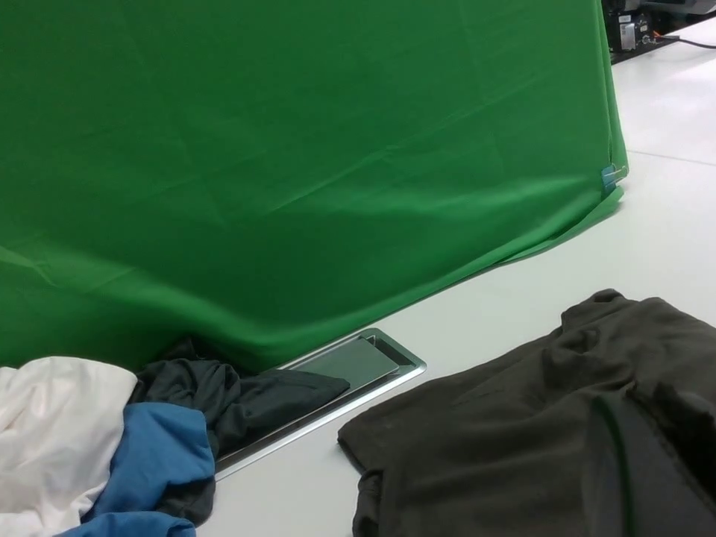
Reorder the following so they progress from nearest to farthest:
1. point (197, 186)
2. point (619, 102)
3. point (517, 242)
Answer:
point (197, 186)
point (517, 242)
point (619, 102)

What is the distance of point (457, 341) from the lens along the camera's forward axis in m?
0.687

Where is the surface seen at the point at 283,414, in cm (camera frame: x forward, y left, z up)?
(62.4, 6.8, -13.5)

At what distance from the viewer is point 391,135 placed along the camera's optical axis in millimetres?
724

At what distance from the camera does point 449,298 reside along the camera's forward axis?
0.775 metres

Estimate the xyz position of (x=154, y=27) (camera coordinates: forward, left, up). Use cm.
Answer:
(58.7, 17.2, 20.5)

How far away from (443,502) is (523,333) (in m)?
0.269

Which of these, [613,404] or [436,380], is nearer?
[613,404]

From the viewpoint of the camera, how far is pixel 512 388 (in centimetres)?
52.6

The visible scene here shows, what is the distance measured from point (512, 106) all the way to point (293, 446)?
18.40 inches

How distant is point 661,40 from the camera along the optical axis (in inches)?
70.74

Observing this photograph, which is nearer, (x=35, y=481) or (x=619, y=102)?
(x=35, y=481)

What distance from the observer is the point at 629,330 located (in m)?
0.572

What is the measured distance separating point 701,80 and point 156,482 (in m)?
1.336

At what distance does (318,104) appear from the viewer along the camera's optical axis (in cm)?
67.5

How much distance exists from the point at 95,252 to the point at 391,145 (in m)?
0.316

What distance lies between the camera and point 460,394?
1.920 ft

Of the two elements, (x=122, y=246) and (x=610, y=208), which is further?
(x=610, y=208)

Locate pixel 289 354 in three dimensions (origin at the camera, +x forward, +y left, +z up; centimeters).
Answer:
(72.4, 7.4, -9.2)

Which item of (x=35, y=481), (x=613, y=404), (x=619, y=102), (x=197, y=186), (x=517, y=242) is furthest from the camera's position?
(x=619, y=102)

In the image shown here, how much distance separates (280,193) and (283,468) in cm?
26.9

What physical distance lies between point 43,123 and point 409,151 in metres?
0.358

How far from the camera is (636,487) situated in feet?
0.285
